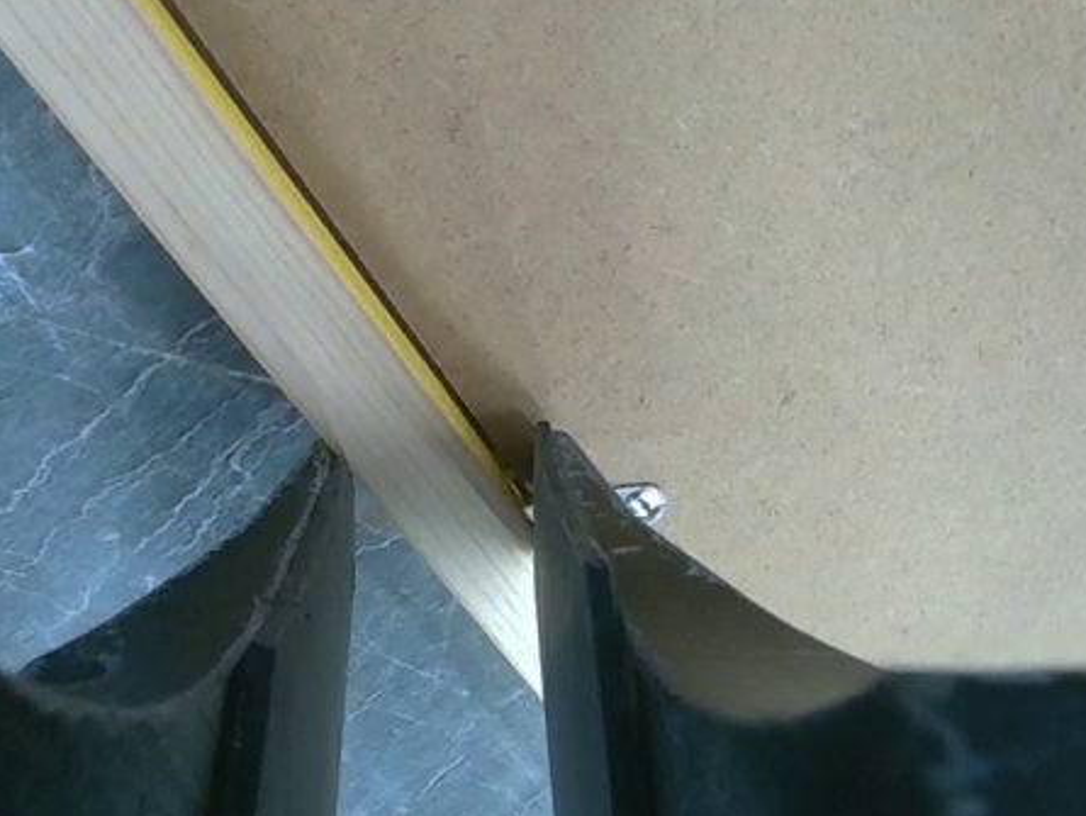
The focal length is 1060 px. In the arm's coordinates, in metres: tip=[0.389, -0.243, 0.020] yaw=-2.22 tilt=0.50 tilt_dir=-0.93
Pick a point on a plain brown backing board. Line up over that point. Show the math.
Plain brown backing board: at (863, 88)
Spot straight below the gripper: (446, 455)
Gap right in the image ≈ 0.055 m
Gap up in the image ≈ 0.050 m
Image right, in the arm's axes = (cos(yaw), sin(yaw)) = (cos(-2.22), sin(-2.22)) = (-0.605, -0.797)
Image up, in the arm's axes = (-sin(yaw), cos(yaw)) = (0.797, -0.605)
Move = gap right × image right + gap up × image up = 0.055 × (-0.605, -0.797) + 0.050 × (0.797, -0.605) = (0.007, -0.074) m
New position = tip + move = (0.389, -0.243) + (0.007, -0.074) = (0.396, -0.317) m
Length of the move = √(0.007² + (-0.074)²) = 0.074 m
Lined up before the move (within 0.02 m)? 0.074 ≥ 0.02, so no
